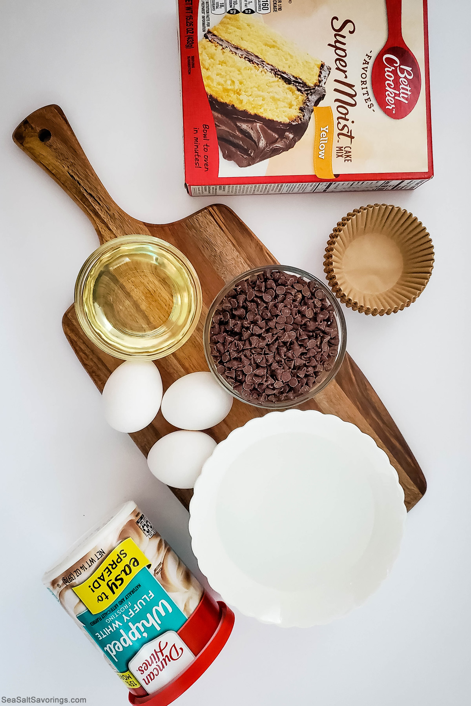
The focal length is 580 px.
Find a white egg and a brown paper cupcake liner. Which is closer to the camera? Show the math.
White egg: pixel (196, 402), depth ≈ 43.8 cm
Brown paper cupcake liner: pixel (378, 260), depth ≈ 50.0 cm
Depths: 43.8 < 50.0
Closer to the camera: white egg
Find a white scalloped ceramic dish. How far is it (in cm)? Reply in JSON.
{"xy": [297, 517], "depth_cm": 47.1}
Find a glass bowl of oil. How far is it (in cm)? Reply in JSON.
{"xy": [138, 297], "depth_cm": 47.2}
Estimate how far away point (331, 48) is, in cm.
46.2
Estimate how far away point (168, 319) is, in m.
0.47
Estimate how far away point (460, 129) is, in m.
0.51
